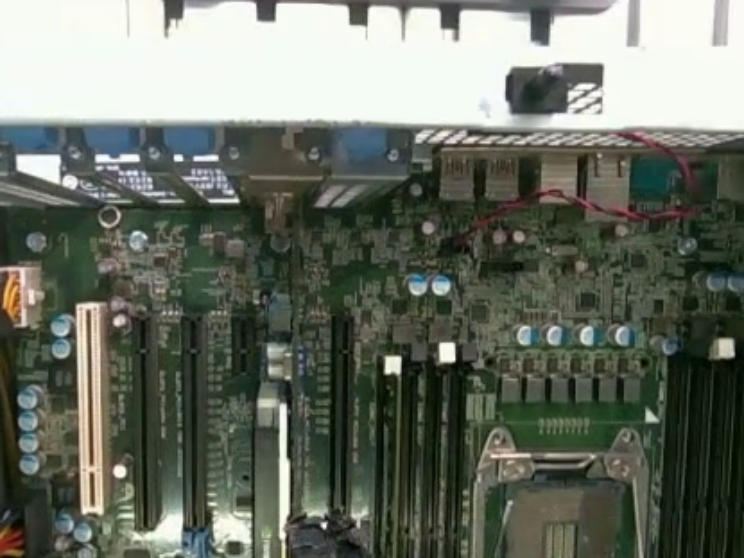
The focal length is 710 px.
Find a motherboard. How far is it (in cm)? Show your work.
Location: (416, 374)
Edge pixels: (20, 399), (667, 399)
Size in the image = 667 - 20 = 647 px
Real size ~ 27.1 cm
Distance = focal length * real size / size in the image = 710 * 27.1 / 647 = 29.7 cm
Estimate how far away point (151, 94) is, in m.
0.14
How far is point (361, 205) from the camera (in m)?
0.29
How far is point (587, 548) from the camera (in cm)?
30.2
